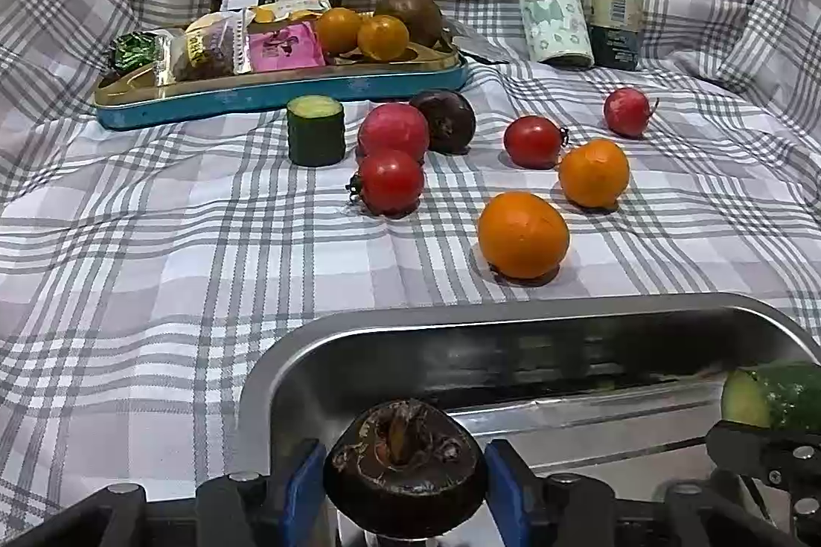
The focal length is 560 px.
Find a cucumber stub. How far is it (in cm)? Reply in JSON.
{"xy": [313, 117], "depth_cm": 29.9}
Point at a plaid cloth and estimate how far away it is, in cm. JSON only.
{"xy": [45, 305], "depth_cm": 22.1}
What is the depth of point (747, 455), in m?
0.154
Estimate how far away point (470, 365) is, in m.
0.211
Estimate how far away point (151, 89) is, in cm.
36.0
